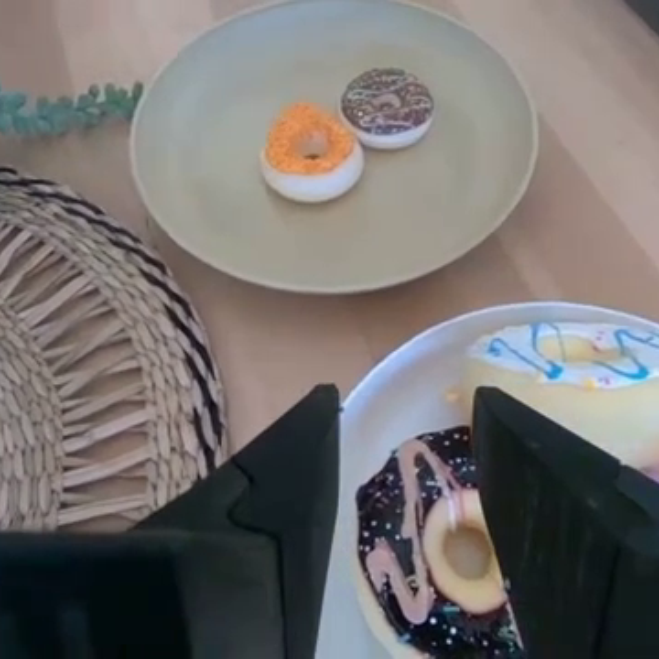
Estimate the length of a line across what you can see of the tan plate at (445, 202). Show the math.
True size: about 19.4 cm
Edge pixels: (130, 147), (537, 147)
Size in pixels = 537 - 130 = 407 px
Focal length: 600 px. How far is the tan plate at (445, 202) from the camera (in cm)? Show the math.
Depth = focal length * true size / size in pixels = 600 * 19.4 / 407 = 28.6 cm
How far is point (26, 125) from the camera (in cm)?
31.9
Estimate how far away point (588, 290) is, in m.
0.270
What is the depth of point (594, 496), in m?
0.066
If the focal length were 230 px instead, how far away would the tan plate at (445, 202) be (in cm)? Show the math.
Depth = focal length * true size / size in pixels = 230 * 19.4 / 407 = 11.0 cm
